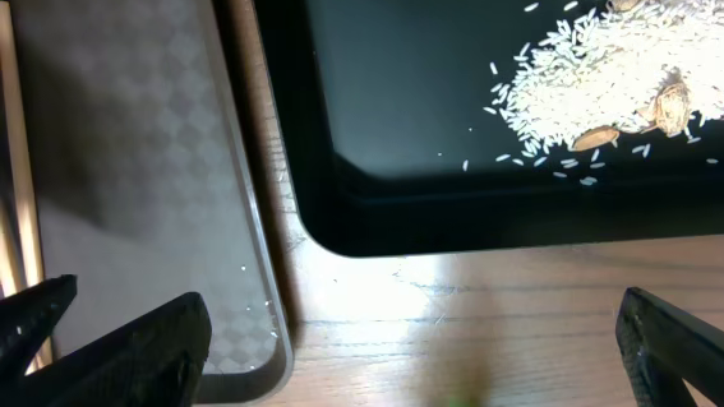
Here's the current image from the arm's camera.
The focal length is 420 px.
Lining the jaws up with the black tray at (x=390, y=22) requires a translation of 0.3 inches left and 2.2 inches up.
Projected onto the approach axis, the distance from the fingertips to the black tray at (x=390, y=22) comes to 5.1 inches.
